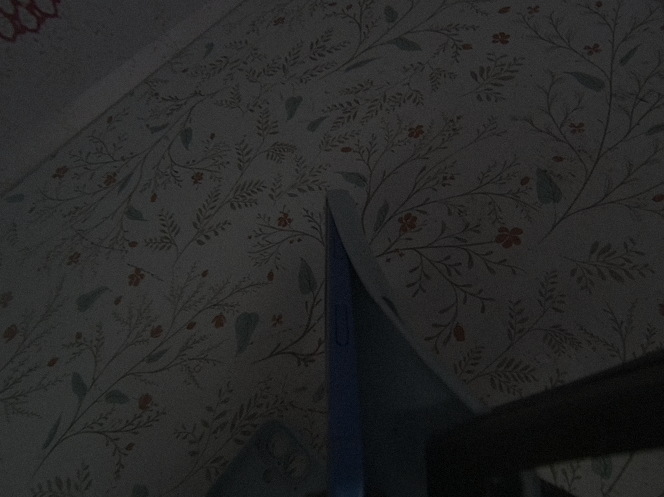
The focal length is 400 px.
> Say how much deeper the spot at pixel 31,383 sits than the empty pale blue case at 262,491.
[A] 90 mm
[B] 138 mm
[A] 90 mm
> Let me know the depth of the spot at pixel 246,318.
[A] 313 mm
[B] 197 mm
[A] 313 mm
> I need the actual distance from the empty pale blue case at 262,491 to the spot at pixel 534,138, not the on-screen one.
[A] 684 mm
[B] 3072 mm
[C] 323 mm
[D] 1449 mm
[C] 323 mm
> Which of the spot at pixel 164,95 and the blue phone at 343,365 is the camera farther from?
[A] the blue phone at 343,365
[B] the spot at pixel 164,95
[B] the spot at pixel 164,95
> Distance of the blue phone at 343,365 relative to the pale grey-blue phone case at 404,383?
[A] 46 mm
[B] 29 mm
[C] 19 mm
[C] 19 mm
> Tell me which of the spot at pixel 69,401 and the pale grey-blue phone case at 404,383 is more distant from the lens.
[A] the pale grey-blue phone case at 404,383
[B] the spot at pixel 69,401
[B] the spot at pixel 69,401
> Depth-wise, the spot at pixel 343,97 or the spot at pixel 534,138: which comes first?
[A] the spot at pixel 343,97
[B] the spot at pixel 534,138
[B] the spot at pixel 534,138
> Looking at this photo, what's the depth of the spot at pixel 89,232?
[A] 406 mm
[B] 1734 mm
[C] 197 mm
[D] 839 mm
[A] 406 mm
